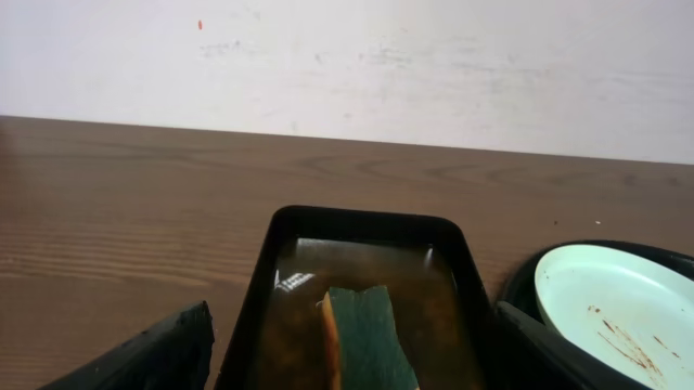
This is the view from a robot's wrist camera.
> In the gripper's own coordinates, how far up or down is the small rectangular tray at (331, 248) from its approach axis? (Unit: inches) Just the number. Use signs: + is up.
-5
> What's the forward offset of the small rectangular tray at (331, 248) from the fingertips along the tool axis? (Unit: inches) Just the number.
9
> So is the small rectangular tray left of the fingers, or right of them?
left
